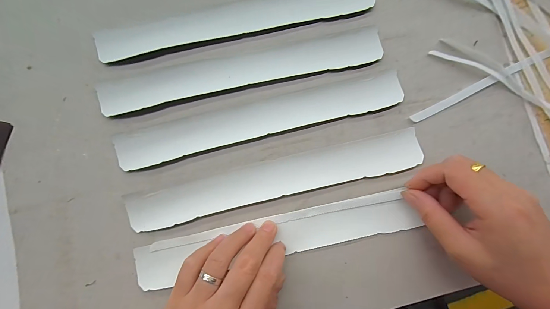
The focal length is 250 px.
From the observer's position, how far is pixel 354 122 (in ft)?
0.76

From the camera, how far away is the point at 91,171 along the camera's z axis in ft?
0.70

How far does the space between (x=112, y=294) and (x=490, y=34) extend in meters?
0.42

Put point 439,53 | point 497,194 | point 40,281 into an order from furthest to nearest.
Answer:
point 439,53
point 40,281
point 497,194

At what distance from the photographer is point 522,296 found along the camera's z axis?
165 millimetres

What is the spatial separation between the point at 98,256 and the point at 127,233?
1.18 inches

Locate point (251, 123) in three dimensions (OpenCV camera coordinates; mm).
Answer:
(-21, -28, 223)

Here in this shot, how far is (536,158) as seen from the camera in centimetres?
23.7

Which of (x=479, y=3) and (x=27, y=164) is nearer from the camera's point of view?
(x=27, y=164)

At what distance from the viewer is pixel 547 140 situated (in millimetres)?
240

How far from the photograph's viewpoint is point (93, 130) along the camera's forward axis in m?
0.22

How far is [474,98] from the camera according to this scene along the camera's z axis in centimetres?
23.7

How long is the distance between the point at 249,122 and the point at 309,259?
13.2cm

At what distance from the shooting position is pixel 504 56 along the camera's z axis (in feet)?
0.81

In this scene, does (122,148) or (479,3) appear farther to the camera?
(479,3)

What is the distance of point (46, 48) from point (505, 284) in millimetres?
404

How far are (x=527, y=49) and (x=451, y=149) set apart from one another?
0.427 ft

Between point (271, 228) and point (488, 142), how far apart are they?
0.711ft

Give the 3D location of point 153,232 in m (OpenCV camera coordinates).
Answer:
(-0.104, 0.067, 0.213)

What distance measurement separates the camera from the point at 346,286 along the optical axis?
0.22 m

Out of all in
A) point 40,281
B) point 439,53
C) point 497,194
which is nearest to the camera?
point 497,194

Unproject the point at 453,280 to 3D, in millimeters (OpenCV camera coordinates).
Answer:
(151, 106, 213)

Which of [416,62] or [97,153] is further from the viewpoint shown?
[416,62]
